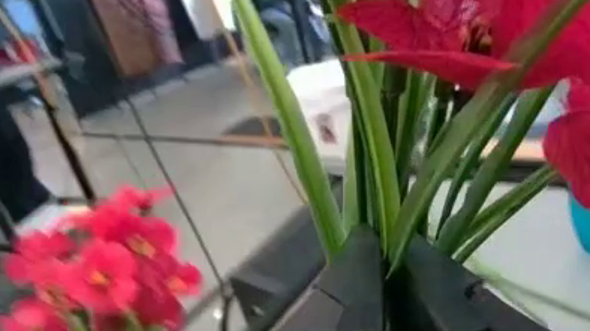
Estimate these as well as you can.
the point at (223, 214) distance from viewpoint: 274.9 centimeters
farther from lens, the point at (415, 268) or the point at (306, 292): the point at (306, 292)
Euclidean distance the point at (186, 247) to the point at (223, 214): 30.6 centimeters
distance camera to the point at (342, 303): 6.7 centimeters
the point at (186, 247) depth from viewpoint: 253.1 centimeters
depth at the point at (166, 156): 381.1 centimeters
